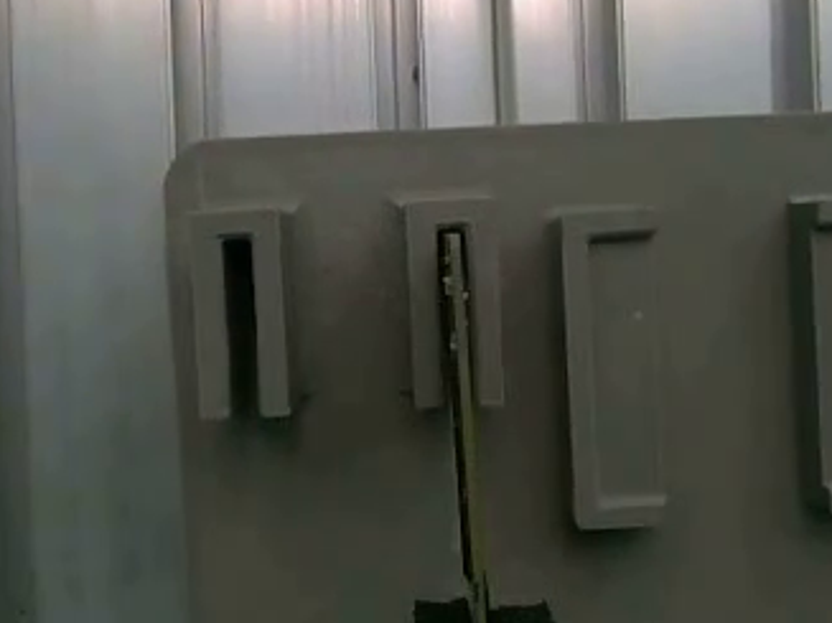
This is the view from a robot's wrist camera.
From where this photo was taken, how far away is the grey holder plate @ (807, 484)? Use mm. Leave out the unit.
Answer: 192
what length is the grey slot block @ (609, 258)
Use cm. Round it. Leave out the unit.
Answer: 6
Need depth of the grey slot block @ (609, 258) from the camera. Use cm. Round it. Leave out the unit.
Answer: 18
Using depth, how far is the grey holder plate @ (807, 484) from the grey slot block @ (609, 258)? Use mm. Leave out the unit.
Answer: 59
